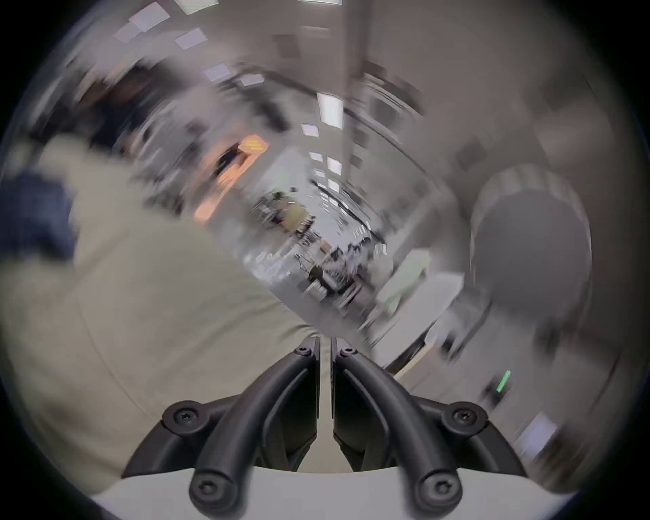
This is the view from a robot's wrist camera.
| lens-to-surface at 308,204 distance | 21.2 ft. |
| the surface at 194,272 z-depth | 1.6 ft. |
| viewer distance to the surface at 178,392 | 0.7 ft. |
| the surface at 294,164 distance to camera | 20.5 ft. |
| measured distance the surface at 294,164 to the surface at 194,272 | 22.2 ft. |
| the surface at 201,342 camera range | 1.1 ft. |
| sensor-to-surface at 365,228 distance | 21.2 ft. |
